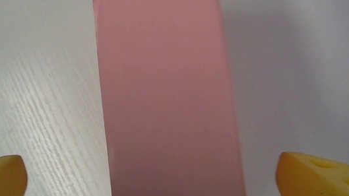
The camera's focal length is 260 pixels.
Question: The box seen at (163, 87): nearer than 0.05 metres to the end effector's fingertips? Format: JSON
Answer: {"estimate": true}

